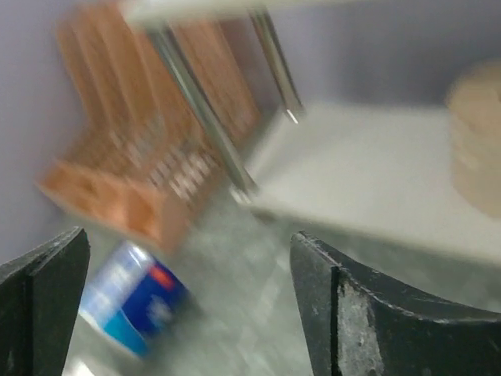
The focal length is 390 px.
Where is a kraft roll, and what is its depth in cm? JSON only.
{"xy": [482, 101], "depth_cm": 34.0}
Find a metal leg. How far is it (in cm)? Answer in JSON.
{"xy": [164, 41], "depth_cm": 38.0}
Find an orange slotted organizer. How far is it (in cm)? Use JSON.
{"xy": [140, 172], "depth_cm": 75.6}
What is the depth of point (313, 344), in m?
0.120
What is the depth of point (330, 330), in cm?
10.5
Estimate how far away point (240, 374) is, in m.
0.455
